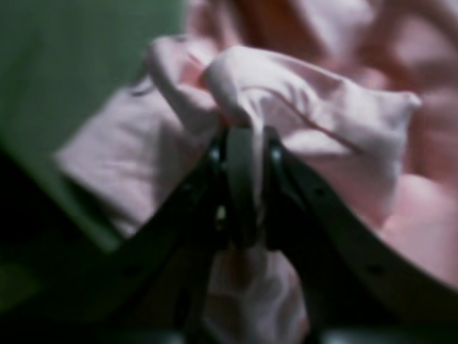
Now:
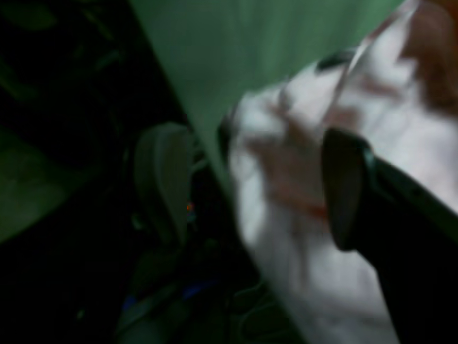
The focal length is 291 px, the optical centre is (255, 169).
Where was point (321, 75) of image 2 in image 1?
[120, 97]
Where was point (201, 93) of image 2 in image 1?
[23, 152]
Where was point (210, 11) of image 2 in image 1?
[11, 64]
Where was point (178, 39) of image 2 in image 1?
out of view
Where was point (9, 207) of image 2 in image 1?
out of view
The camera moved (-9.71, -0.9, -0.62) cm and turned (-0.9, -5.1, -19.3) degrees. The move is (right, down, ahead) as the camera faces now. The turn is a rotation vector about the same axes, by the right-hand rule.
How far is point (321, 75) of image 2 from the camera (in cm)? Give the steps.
Match in image 1: (120, 97)
Lens distortion: small
Without the rotation = (120, 97) rotated by (0.9, 5.1, 19.3) degrees = (180, 59)
Parallax in x = 180 − 321 = -141 px
Pixels from centre = 180 − 255 = -75 px
Depth = (focal length × move right − pixels from centre × move ahead) / parallax = (291 × (-9.71) − (-75) × (-0.62)) / (-141) = (-2825.61 − 46.5) / (-141) = -2872.11 / (-141) = 20.4 cm
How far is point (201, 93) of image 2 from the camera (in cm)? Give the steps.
Match in image 1: (23, 152)
Lens distortion: small
Without the rotation = (23, 152) rotated by (0.9, 5.1, 19.3) degrees = (79, 81)
Parallax in x = 79 − 201 = -122 px
Pixels from centre = 79 − 255 = -176 px
Depth = (focal length × move right − pixels from centre × move ahead) / parallax = (291 × (-9.71) − (-176) × (-0.62)) / (-122) = (-2825.61 − 109.12) / (-122) = -2934.73 / (-122) = 24.1 cm
